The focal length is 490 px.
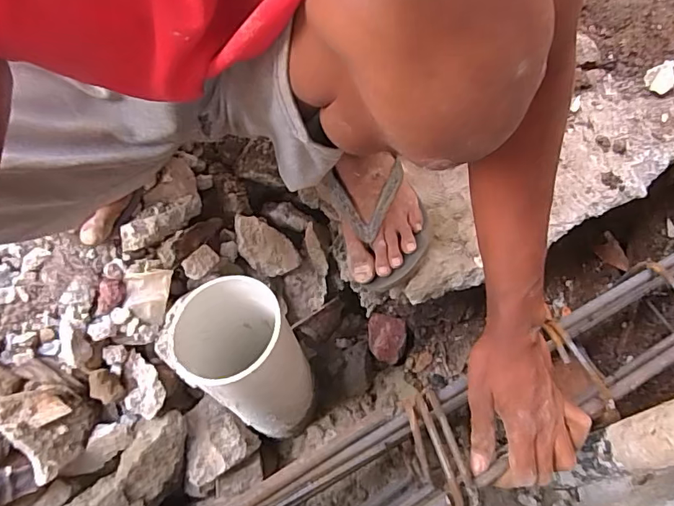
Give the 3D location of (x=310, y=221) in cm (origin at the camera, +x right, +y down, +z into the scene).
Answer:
(-3.7, -5.2, 76.6)

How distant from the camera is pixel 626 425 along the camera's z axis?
42.2cm

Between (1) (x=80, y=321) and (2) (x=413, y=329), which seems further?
(2) (x=413, y=329)

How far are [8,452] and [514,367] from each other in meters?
0.60

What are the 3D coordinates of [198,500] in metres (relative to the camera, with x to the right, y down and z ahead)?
(-0.188, 0.344, 0.740)

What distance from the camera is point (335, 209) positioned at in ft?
2.26

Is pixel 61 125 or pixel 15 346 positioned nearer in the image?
pixel 61 125

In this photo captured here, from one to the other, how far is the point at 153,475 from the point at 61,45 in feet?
1.82

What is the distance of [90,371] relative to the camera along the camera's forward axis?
0.67 metres

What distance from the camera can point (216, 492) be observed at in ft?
2.41

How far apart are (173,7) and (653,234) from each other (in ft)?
2.77

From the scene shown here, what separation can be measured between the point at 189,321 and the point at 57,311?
0.25m

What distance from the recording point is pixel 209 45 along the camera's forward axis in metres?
0.28

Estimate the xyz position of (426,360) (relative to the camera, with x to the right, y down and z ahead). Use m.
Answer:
(0.139, 0.160, 0.743)

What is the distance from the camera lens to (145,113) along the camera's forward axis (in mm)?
464

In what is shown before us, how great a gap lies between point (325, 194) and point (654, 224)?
23.90 inches

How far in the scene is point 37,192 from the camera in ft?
1.47

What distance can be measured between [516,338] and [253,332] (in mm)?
337

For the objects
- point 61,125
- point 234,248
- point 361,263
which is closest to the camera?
point 61,125

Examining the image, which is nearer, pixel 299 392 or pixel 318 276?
pixel 299 392

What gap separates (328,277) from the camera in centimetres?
78.7

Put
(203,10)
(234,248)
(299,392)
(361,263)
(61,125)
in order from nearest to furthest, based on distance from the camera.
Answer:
(203,10)
(61,125)
(361,263)
(299,392)
(234,248)

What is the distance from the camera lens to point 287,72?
27.5 centimetres
